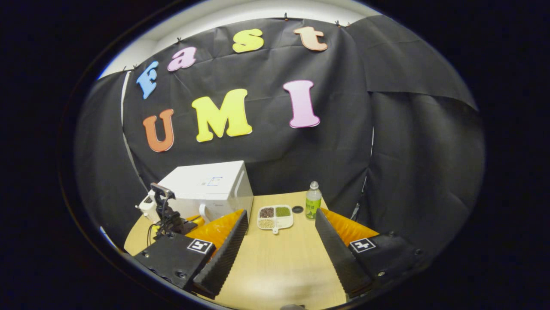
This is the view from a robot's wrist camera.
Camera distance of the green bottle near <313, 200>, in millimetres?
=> 456mm
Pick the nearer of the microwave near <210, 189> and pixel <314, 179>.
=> the microwave near <210, 189>
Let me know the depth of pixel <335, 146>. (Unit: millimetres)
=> 738mm
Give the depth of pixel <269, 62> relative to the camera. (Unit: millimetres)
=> 564mm
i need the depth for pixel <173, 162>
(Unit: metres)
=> 0.737m
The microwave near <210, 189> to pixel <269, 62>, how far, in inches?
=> 29.1in
